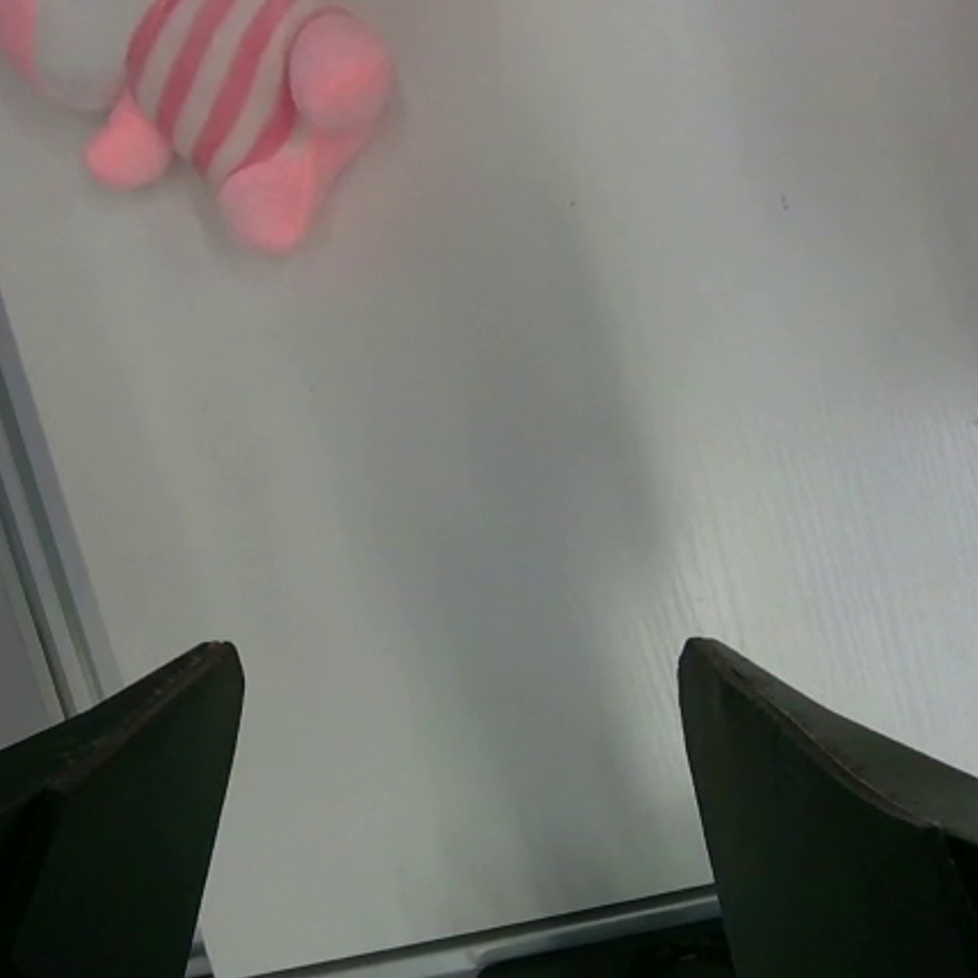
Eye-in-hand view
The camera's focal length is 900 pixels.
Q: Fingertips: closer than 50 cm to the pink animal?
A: Yes
